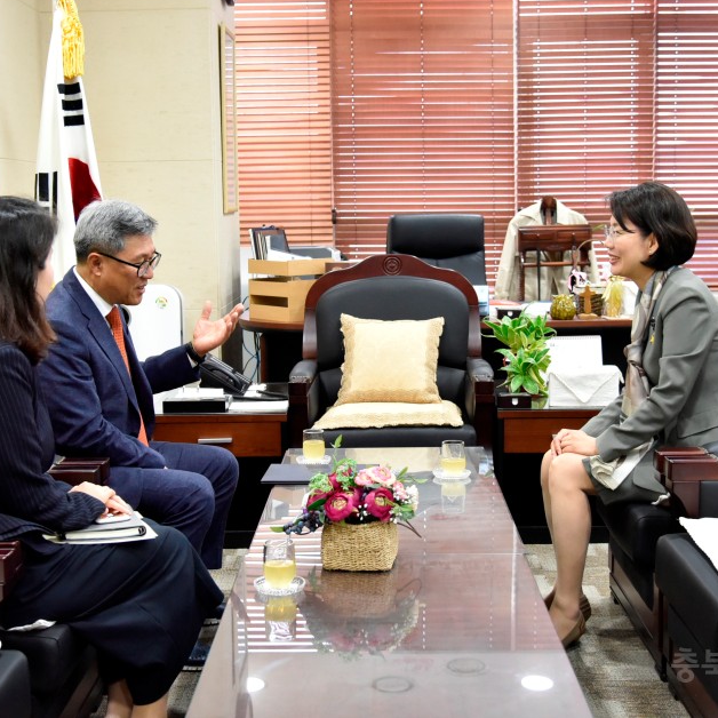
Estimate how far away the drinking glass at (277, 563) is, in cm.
224.8
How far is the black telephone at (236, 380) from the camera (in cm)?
412.1
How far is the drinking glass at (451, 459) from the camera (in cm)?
309.8
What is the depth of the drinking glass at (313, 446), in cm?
320.5
